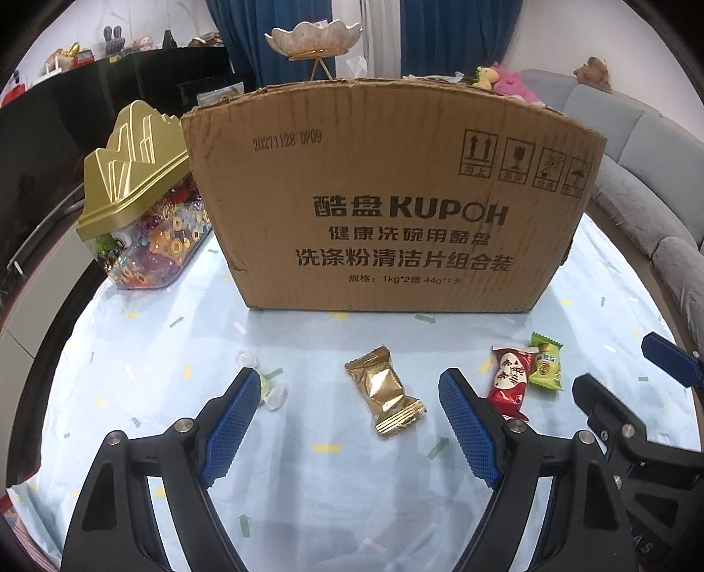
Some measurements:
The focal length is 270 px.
**Of the gold peaked lid at pixel column 141, row 206 and the red-wrapped candy at pixel column 510, row 378, which has the smaller depth?**
red-wrapped candy

**Give the depth of the gold foil-wrapped candy at pixel column 383, row 391 relative to the camera. Answer in cm. Roughly is fine. Number only.**
15

**How far away does the desk at pixel column 131, row 352 sit from the point where this was shot (cm)? Roughly is fine. Number only.**
18

**What is the distance between the camera and the small pale twist-wrapped sweet at pixel column 268, row 387 (cm)? Roughly is fine. Number only.**
16

**How far off is the brown corrugated cardboard box at pixel column 387, row 198 from whoever took this picture (cm)? Roughly is fine. Number only.**
13

**Guess how far the spot at pixel column 454, row 274 is from the lens. Answer in cm. Roughly is fine. Number only.**
16

**Determine the distance from the brown corrugated cardboard box at pixel column 387, row 198 to the gold foil-wrapped candy at pixel column 383, row 391. Answer in cm. Roughly is fine. Number only.**
10

